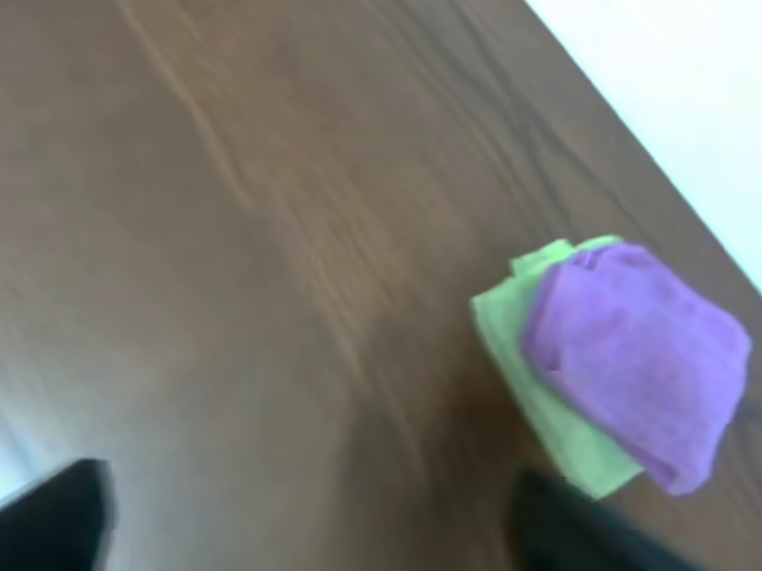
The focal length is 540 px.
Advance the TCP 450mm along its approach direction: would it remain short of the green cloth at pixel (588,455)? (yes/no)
No
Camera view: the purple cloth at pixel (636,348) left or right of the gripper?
Right
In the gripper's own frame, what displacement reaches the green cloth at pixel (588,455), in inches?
Right: 7.3in / down: 6.8in / forward: 7.7in
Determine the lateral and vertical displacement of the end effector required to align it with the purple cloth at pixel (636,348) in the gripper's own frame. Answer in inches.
Right: 7.9in / down: 3.8in
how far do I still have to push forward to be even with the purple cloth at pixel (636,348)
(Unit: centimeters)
20.5cm
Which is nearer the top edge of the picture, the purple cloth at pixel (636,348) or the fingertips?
The purple cloth at pixel (636,348)
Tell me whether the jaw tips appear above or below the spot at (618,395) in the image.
Below
